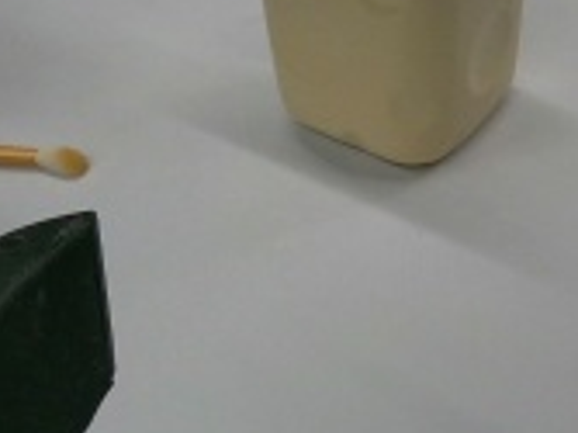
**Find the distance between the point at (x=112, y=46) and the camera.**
15.1 inches

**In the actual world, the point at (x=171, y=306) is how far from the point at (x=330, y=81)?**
3.9 inches

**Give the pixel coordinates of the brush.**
(x=5, y=154)

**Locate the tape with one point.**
The camera can't see the tape from here.

